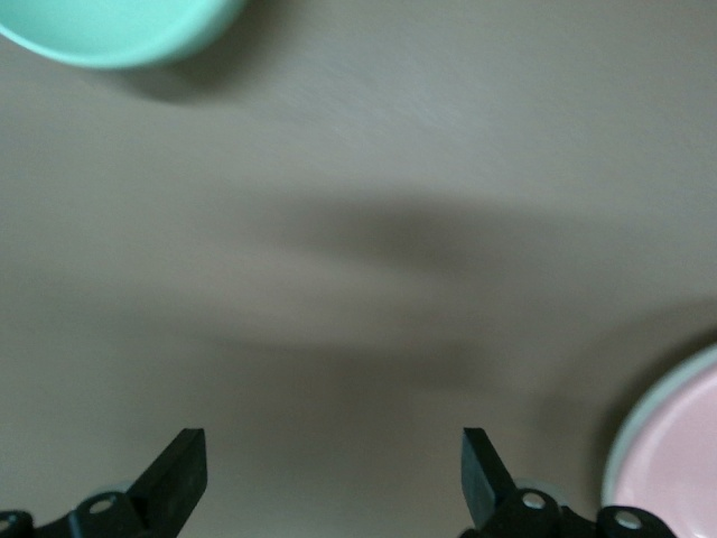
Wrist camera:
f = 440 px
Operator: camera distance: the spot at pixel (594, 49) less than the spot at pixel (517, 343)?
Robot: Yes
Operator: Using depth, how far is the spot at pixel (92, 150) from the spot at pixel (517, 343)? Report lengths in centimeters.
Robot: 26.0 cm
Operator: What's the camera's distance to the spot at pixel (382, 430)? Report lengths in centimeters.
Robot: 26.4 cm
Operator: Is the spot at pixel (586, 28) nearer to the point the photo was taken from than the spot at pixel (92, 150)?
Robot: Yes
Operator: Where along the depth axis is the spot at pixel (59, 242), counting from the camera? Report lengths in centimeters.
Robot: 25.4 cm
